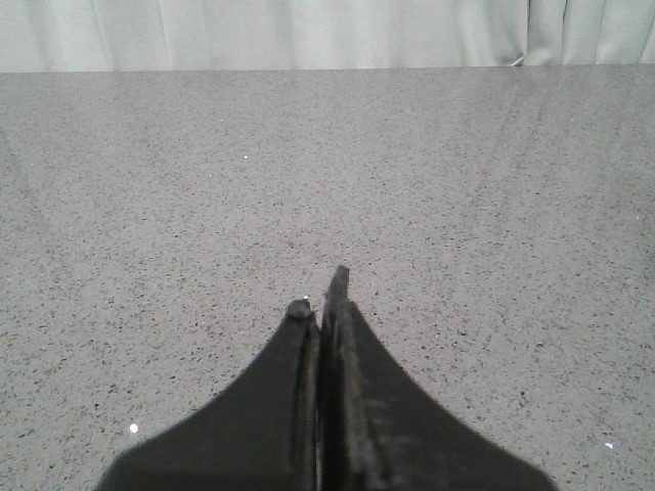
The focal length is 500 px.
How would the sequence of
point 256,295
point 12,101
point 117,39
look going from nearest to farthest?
point 256,295 < point 12,101 < point 117,39

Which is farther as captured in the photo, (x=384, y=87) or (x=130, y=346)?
(x=384, y=87)

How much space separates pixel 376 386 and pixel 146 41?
0.755 metres

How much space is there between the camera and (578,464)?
254 mm

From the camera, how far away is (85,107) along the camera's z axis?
641 millimetres

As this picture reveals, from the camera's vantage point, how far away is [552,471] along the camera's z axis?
0.252 m

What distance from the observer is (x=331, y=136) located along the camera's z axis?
0.568 m

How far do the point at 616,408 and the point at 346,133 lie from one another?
1.257 feet

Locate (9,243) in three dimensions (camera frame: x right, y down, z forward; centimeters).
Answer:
(-25.7, 1.7, 40.9)

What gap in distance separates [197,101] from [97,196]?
232mm

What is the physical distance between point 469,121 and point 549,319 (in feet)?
1.054

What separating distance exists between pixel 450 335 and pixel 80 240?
0.300 metres

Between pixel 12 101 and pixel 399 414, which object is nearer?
pixel 399 414

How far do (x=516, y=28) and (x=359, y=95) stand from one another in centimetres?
26.2

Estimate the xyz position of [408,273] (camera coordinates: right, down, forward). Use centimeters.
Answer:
(6.0, 3.8, 37.4)

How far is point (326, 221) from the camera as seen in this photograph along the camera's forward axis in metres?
0.431

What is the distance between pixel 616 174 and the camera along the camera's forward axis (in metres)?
0.489

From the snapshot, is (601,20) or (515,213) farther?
(601,20)

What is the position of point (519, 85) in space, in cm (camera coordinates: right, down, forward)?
(26.0, -18.7, 68.9)

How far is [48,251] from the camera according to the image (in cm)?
40.0

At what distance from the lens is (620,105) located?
0.626 meters

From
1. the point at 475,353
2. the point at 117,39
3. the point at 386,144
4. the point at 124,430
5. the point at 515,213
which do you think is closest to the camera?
the point at 124,430

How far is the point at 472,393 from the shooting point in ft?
0.946
